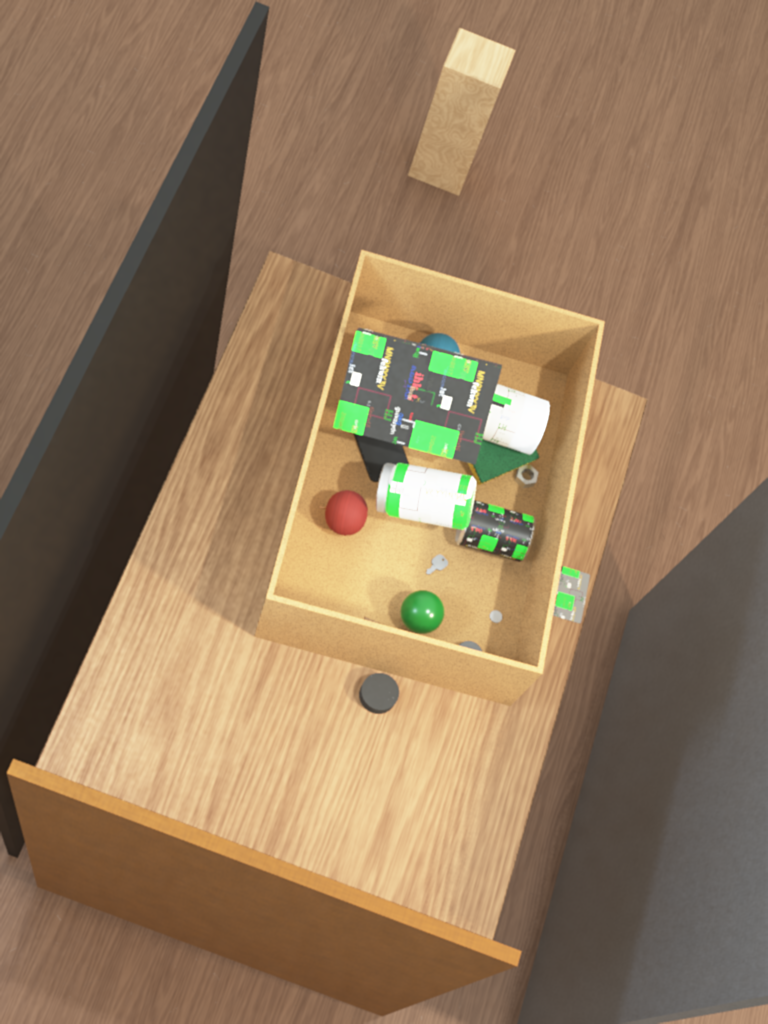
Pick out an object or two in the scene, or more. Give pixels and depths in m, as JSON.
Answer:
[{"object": "nut", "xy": [526, 482], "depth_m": 2.253}, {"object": "card", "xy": [571, 594], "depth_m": 2.211}]

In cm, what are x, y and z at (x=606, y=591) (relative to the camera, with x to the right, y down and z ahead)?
(49.9, 17.8, 315.0)

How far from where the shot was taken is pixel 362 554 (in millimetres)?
2170

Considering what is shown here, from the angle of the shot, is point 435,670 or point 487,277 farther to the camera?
point 487,277

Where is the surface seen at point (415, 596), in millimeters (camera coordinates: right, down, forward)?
(47, 126, 2095)

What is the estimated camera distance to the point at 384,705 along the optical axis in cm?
206.0

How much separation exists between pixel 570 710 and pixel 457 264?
112.9 centimetres

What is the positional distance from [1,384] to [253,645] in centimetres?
127.8

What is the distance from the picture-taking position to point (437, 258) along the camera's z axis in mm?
3421

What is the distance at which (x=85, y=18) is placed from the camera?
3.512 m

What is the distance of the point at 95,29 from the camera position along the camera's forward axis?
3504 mm

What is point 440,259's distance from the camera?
342.2cm

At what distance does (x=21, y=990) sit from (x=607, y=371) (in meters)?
1.891

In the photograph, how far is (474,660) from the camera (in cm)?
197.7

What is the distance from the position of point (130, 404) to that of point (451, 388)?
0.473m

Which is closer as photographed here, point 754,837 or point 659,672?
point 754,837

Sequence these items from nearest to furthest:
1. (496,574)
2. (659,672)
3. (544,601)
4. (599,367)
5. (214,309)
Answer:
(544,601)
(496,574)
(214,309)
(659,672)
(599,367)

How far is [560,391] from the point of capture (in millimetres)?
2353
